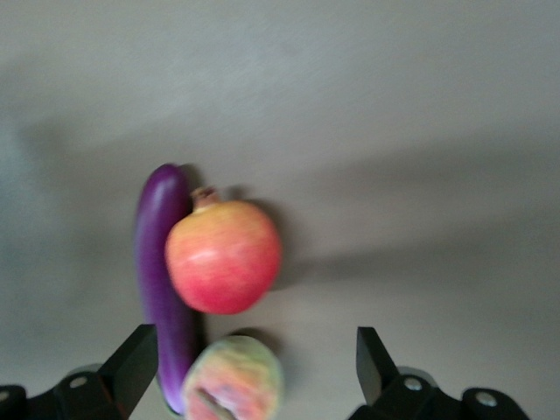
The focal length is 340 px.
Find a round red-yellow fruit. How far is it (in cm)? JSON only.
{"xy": [224, 248], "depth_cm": 20.3}
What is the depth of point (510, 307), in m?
0.244
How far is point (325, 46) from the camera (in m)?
0.224
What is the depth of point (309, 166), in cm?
24.6
